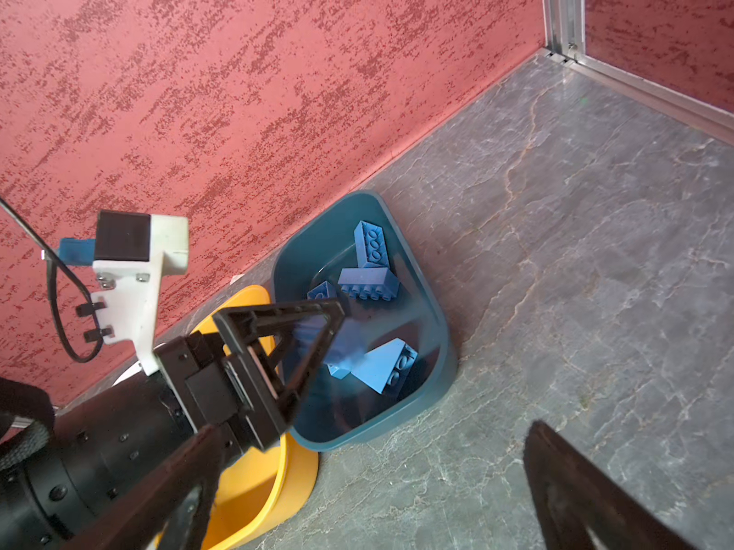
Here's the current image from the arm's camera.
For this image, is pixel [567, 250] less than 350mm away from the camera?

yep

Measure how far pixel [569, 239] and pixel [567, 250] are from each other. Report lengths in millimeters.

Pixel [567, 250] lies at a distance from pixel [569, 239] of about 11mm.

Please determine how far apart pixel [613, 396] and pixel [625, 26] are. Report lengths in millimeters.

The straight-line distance between pixel [613, 396] and pixel [625, 26] is 400mm.

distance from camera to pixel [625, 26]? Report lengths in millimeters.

Pixel [625, 26] lies at roughly 353mm from the camera.

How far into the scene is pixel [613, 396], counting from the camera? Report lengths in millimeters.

The distance between the lens and pixel [613, 396] is 217mm.

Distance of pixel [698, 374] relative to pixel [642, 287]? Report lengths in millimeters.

The real-world distance between pixel [642, 287] and pixel [698, 374] is approximately 63mm.

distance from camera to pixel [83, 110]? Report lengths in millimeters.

Pixel [83, 110] sits 351mm from the camera.

